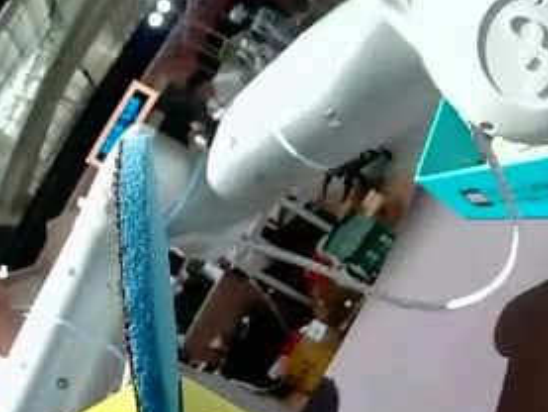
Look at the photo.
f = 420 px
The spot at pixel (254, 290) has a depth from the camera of 9 feet.
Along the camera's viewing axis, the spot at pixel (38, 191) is 20 feet out.
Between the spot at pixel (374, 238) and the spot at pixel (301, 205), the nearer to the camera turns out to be the spot at pixel (374, 238).
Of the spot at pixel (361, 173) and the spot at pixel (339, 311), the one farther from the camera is the spot at pixel (361, 173).
